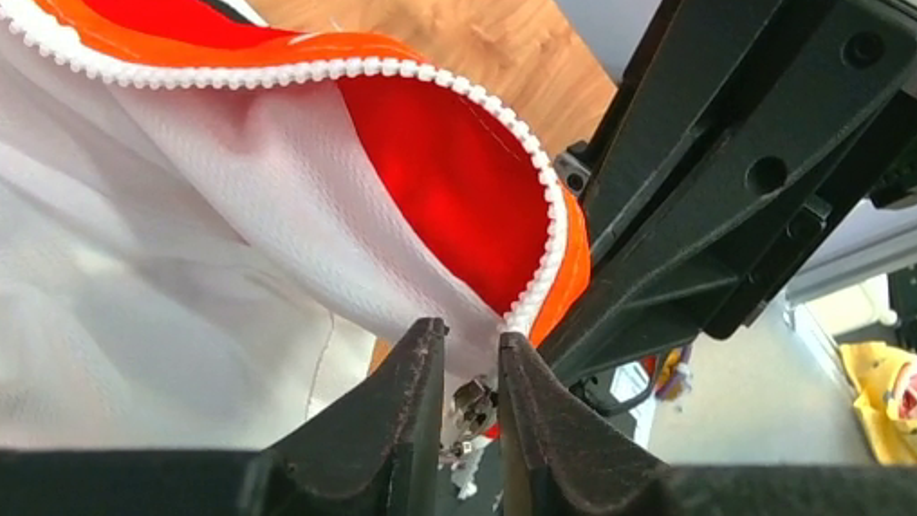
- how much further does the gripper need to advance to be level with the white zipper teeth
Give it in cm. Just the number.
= 3.7
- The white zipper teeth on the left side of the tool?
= yes
